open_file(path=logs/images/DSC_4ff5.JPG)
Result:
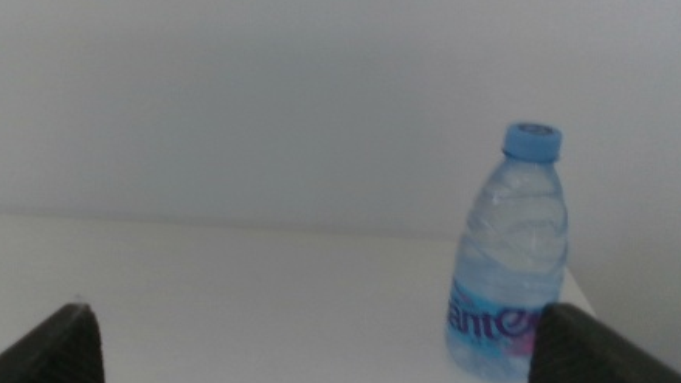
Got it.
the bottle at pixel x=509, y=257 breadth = 6 cm
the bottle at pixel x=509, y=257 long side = 16 cm
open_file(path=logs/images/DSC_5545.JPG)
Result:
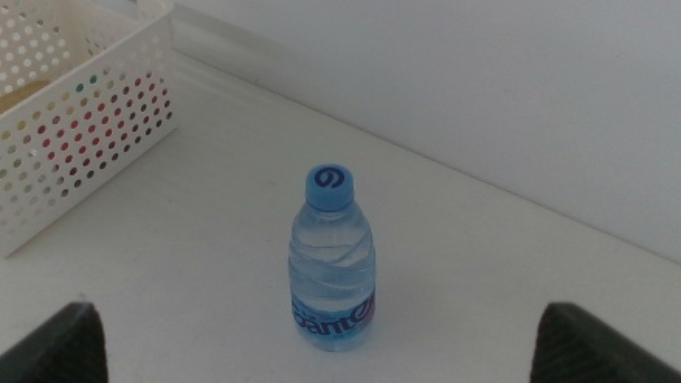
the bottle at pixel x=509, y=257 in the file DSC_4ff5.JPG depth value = 42 cm
